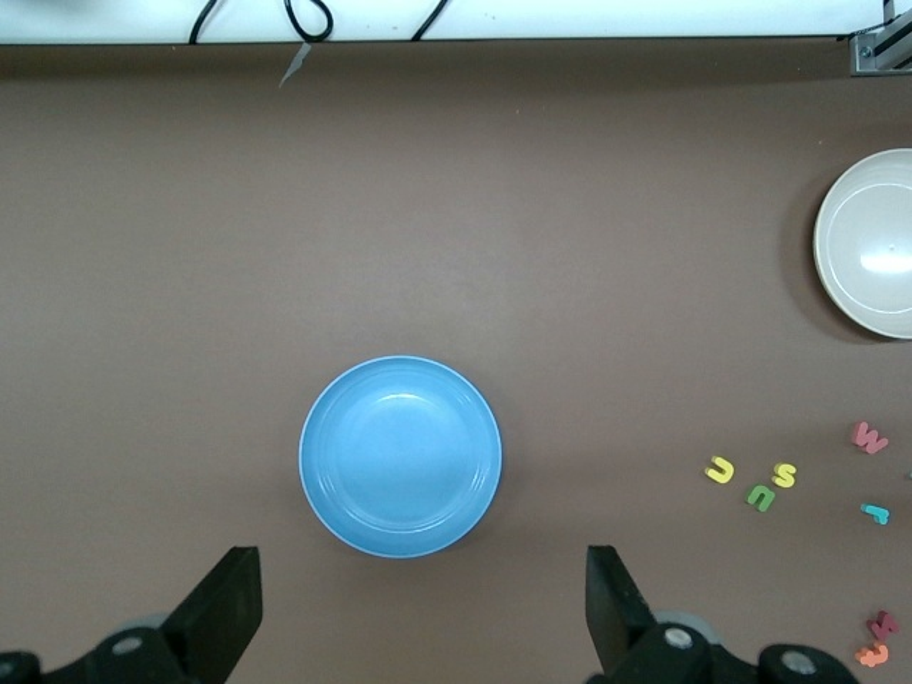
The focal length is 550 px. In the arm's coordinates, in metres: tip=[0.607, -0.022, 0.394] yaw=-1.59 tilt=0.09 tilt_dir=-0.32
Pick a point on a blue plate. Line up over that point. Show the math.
Blue plate: pixel (401, 456)
Spot straight below the gripper: (441, 409)
Error right in the image ≈ -0.041 m
Error up in the image ≈ -0.046 m
Image right, in the arm's axes = (cos(yaw), sin(yaw)) = (cos(-1.59), sin(-1.59)) = (-0.019, -1.000)
Image up, in the arm's axes = (-sin(yaw), cos(yaw)) = (1.000, -0.019)
Move = error right × image right + error up × image up = -0.041 × (-0.019, -1.000) + (-0.046) × (1.000, -0.019) = (-0.045, 0.042) m
New position = tip + move = (0.607, -0.022) + (-0.045, 0.042) = (0.562, 0.020) m
Length of the move = √((-0.045)² + 0.042²) = 0.062 m
Lined up before moving (within 0.02 m)? 0.062 ≥ 0.02, so no
